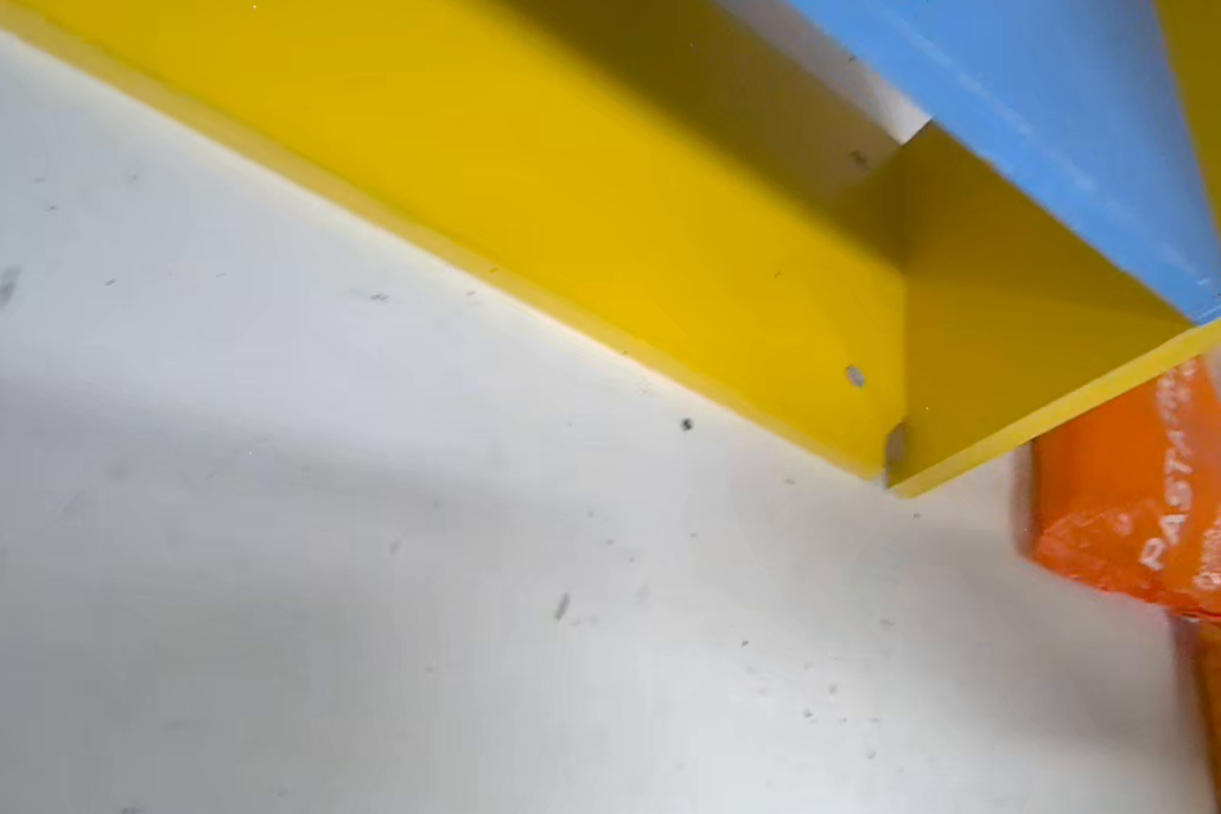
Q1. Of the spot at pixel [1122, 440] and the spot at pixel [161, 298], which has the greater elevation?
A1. The spot at pixel [1122, 440]

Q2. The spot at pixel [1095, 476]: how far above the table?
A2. 1.2 inches

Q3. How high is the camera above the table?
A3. 8.6 inches

